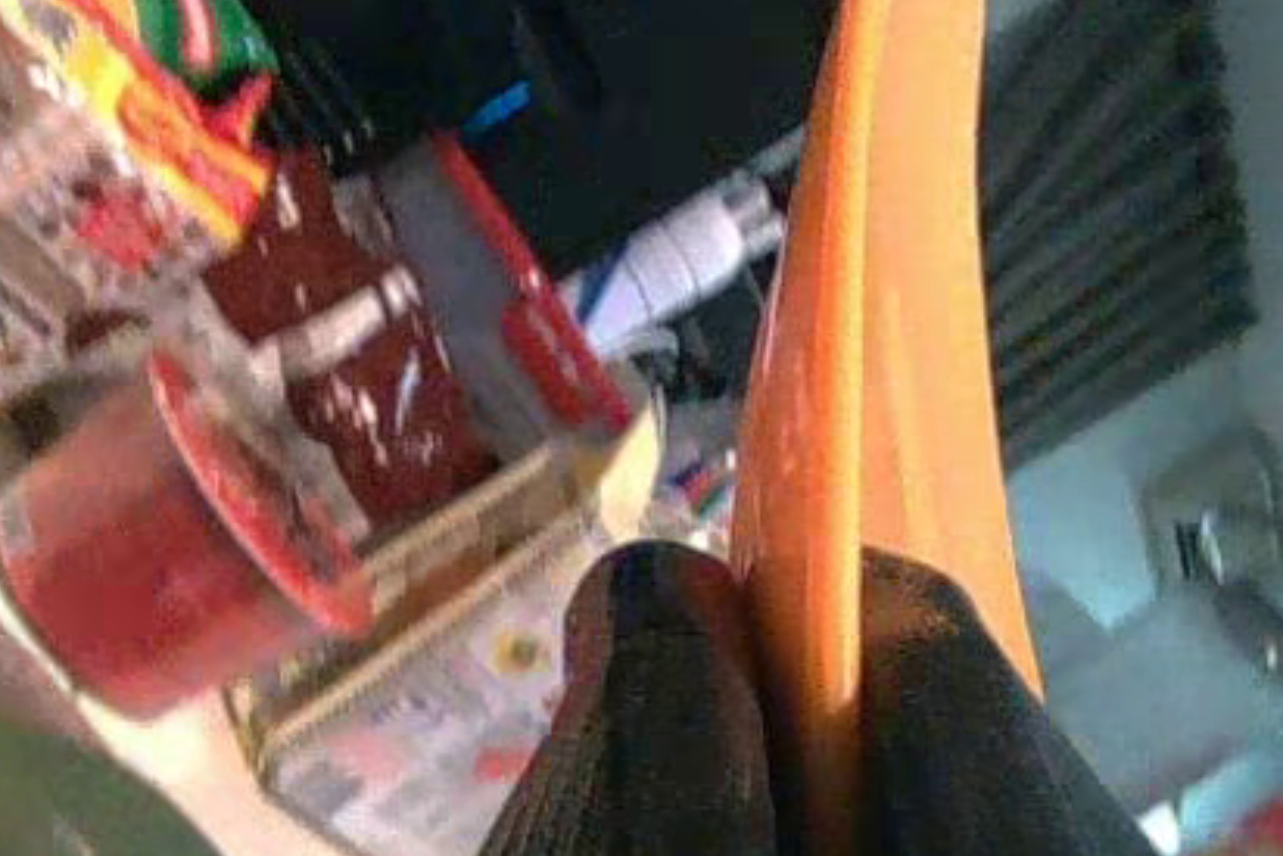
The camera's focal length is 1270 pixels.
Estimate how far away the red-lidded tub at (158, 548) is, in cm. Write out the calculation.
Real size ≈ 10.2 cm
Endpoints: (65, 440), (257, 664)
Apparent size = √((257 − 65)² + (664 − 440)²) = 295 px
Distance = focal length × real size / apparent size = 1270 × 10.2 / 295 = 43.9 cm
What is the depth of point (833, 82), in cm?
9.4
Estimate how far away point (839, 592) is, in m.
0.074
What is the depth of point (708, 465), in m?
0.632
